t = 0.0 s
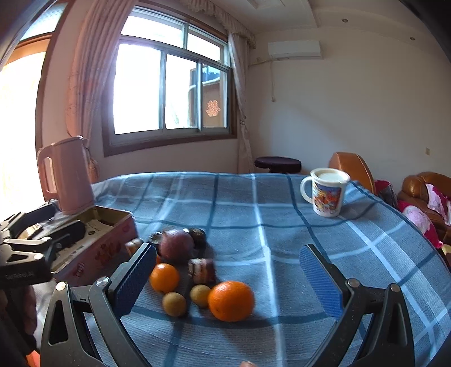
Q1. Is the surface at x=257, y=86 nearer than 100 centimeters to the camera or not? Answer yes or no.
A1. no

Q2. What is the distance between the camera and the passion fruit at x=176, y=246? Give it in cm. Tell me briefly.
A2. The passion fruit at x=176, y=246 sits 22.0 centimeters from the camera.

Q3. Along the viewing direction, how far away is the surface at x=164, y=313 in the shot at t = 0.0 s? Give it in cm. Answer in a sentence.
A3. The surface at x=164, y=313 in the shot at t = 0.0 s lies at roughly 15.3 centimeters from the camera.

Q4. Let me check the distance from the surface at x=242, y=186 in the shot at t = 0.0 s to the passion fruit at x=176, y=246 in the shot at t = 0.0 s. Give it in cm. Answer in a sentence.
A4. The direct distance between the surface at x=242, y=186 in the shot at t = 0.0 s and the passion fruit at x=176, y=246 in the shot at t = 0.0 s works out to 28.2 centimeters.

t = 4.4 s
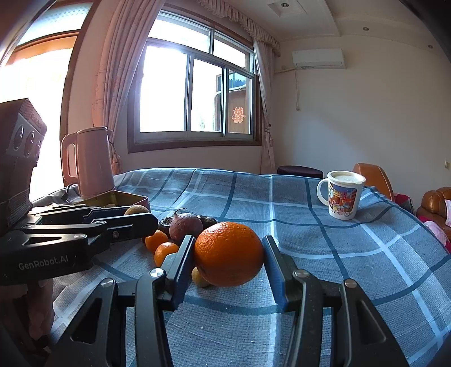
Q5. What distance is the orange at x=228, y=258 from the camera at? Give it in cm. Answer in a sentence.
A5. Along the camera's viewing axis, the orange at x=228, y=258 is 9.4 centimeters out.

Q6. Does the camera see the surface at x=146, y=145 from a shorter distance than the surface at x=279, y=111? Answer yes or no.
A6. yes

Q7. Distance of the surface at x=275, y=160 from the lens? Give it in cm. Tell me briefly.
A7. The surface at x=275, y=160 is at a depth of 263.8 centimeters.

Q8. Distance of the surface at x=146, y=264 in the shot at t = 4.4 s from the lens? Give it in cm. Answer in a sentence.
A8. Relative to the camera, the surface at x=146, y=264 in the shot at t = 4.4 s sits at a depth of 20.1 centimeters.

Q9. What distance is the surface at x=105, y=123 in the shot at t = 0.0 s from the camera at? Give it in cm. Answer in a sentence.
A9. The surface at x=105, y=123 in the shot at t = 0.0 s has a depth from the camera of 94.3 centimeters.

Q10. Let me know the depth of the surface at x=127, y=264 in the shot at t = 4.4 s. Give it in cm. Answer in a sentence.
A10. The photo places the surface at x=127, y=264 in the shot at t = 4.4 s at a depth of 19.3 centimeters.

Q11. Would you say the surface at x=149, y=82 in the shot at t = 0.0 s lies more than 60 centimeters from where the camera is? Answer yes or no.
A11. yes

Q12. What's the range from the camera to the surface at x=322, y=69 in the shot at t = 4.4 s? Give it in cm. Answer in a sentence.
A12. The z-distance from the camera to the surface at x=322, y=69 in the shot at t = 4.4 s is 170.7 centimeters.

